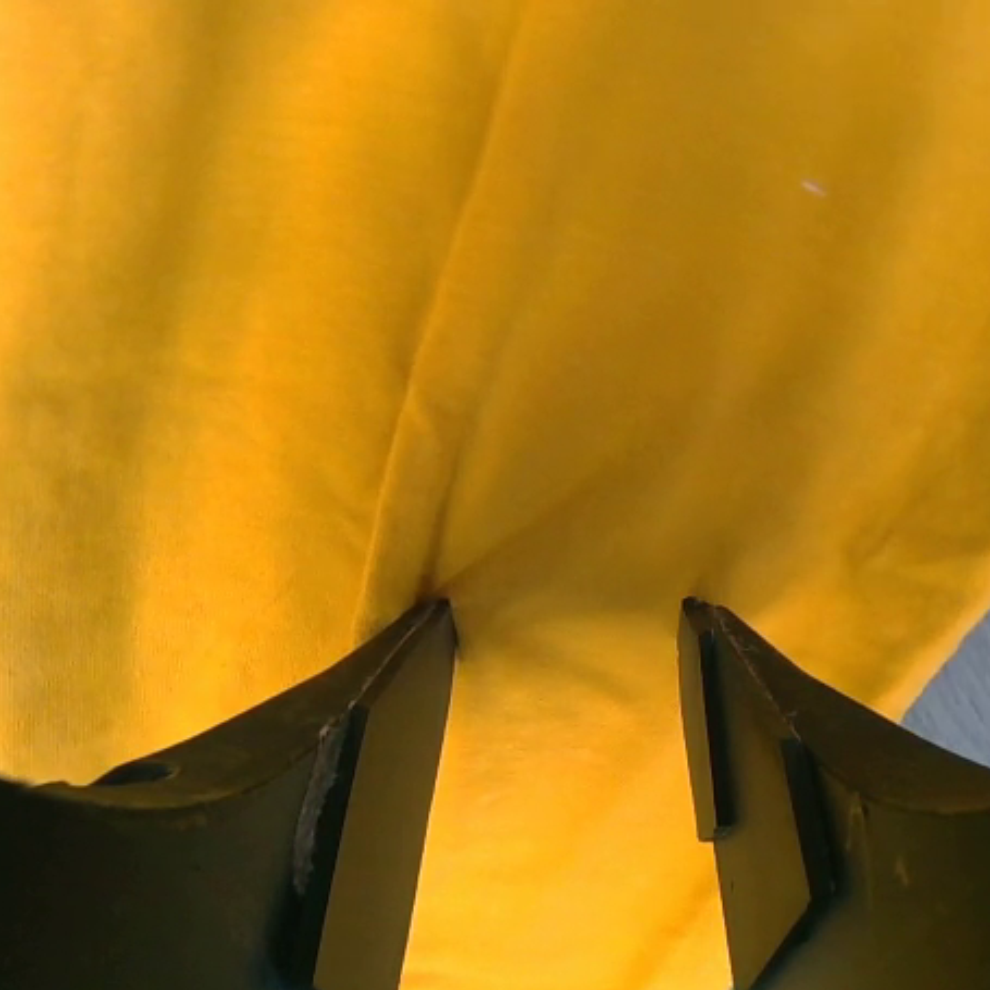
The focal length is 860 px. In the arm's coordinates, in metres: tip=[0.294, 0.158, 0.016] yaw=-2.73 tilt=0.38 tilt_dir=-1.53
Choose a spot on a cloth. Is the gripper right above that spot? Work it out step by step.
Cloth: pixel (301, 316)
Spot straight below the gripper: (558, 607)
Gap right in the picture ≈ -0.038 m
Gap up in the picture ≈ 0.054 m
Picture right, in the arm's axes = (cos(yaw), sin(yaw)) = (cos(-2.73), sin(-2.73)) = (-0.916, -0.400)
Picture up, in the arm's axes = (-sin(yaw), cos(yaw)) = (0.400, -0.916)
Move = gap right × picture right + gap up × picture up = -0.038 × (-0.916, -0.400) + 0.054 × (0.400, -0.916) = (0.056, -0.034) m
New position = tip + move = (0.294, 0.158) + (0.056, -0.034) = (0.350, 0.124) m
Length of the move = √(0.056² + (-0.034)²) = 0.066 m
Lined up (within 0.02 m)? 0.066 ≥ 0.02, so no
